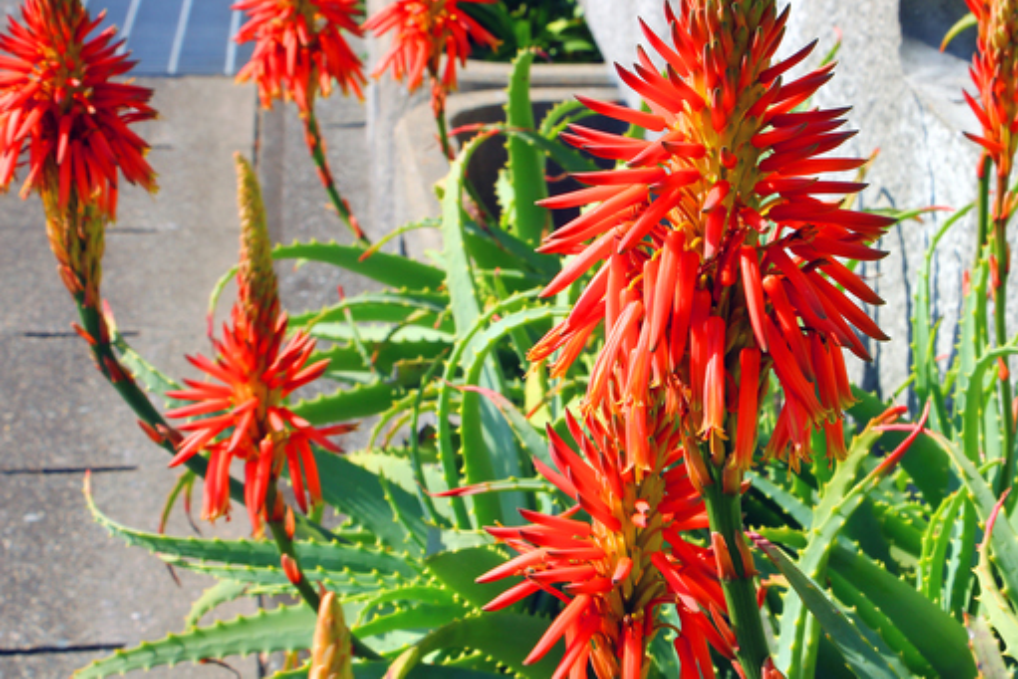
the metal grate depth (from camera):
2.767 metres.
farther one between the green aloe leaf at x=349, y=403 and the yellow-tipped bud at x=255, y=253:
The green aloe leaf.
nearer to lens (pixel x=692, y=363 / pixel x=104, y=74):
Pixel x=692, y=363.
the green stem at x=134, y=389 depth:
1.005 metres.
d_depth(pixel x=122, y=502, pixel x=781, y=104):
0.866 metres.
